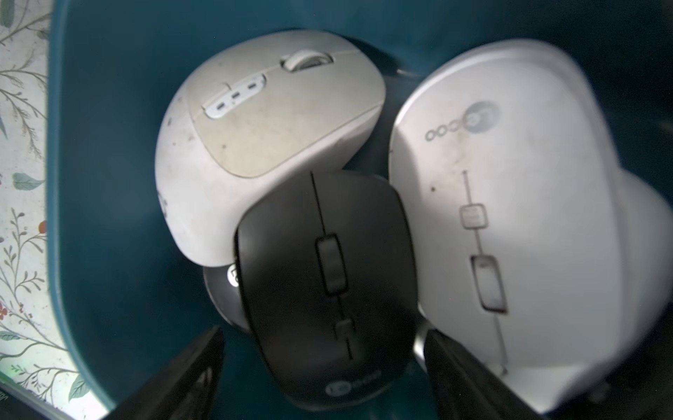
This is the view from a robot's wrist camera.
the cream mouse near (262, 138) span - 9.2 centimeters.
estimated depth of the white mouse near (509, 218) - 6.8 centimeters.
the white mouse near (509, 218) / the cream mouse near (262, 138) distance - 7.8 centimeters.
